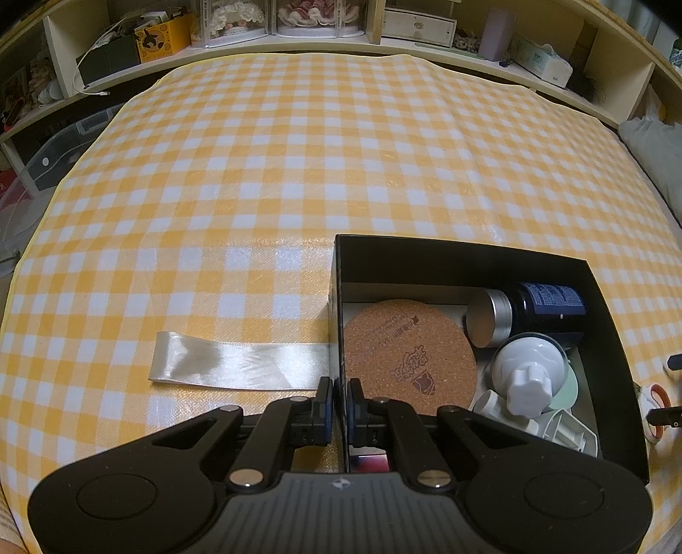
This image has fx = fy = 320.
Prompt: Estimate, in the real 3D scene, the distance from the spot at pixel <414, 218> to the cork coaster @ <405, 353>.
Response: Roughly 0.136 metres

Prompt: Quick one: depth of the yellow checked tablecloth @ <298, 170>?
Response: Roughly 0.286 metres

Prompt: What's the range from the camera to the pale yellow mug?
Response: I can't tell, because I don't see any pale yellow mug.

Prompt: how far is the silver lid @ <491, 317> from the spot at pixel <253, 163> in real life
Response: Roughly 0.256 metres

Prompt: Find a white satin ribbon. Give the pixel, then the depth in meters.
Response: <239, 362>, 0.195 metres

